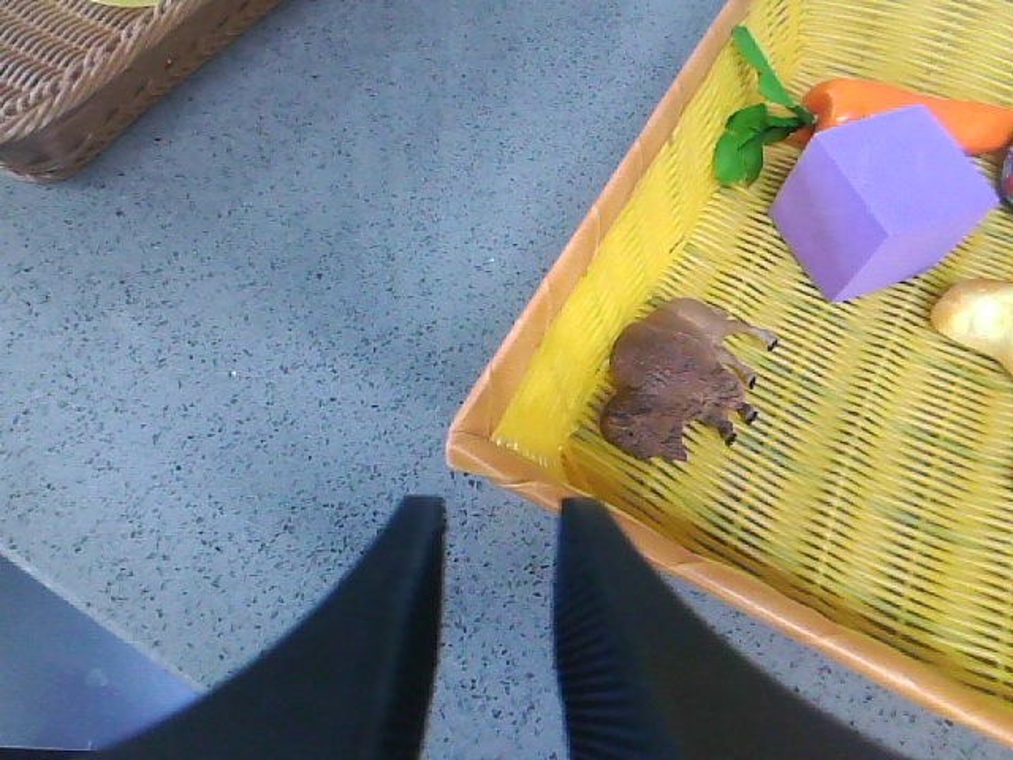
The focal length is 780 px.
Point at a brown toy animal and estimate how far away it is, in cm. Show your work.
Location: (682, 380)
Opposite edges: (609, 364), (746, 399)
Apparent size = √((746 - 609)² + (399 - 364)²) = 141 px
Real size ≈ 5.6 cm
Depth = focal length · real size / apparent size = 780 · 5.6 / 141 = 31.0 cm
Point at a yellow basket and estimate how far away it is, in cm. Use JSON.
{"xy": [537, 323], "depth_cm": 28.1}
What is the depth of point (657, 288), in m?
0.367
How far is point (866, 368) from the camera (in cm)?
35.8
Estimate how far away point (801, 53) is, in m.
0.451
